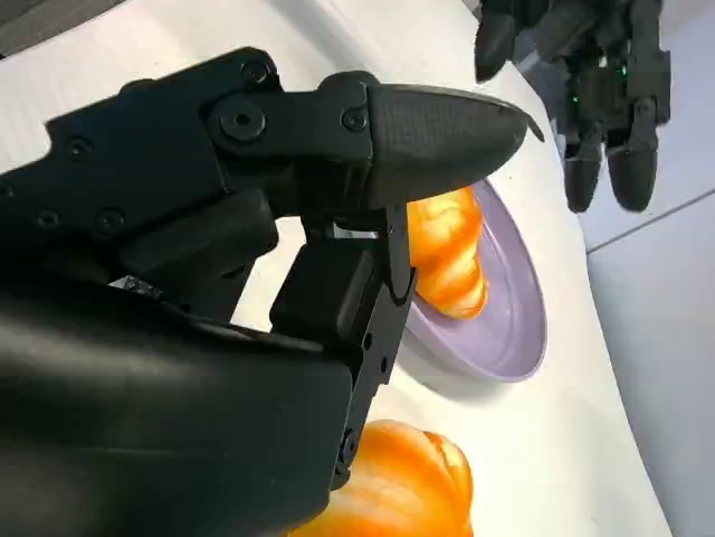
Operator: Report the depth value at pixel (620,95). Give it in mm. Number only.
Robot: 253
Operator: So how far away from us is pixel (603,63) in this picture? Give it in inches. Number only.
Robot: 10.3
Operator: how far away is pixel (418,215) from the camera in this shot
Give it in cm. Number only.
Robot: 24.3
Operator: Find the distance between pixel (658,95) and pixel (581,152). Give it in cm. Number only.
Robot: 5.0
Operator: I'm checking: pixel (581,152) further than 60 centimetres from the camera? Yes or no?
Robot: no
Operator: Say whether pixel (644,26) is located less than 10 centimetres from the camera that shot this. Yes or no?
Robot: no
